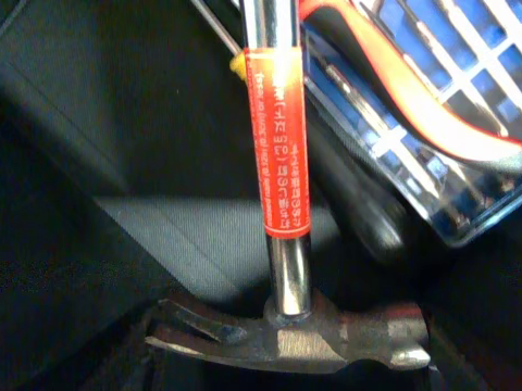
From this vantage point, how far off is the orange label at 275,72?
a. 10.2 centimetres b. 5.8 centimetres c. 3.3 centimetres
b

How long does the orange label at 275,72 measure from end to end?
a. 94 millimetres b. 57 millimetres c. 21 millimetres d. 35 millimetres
d

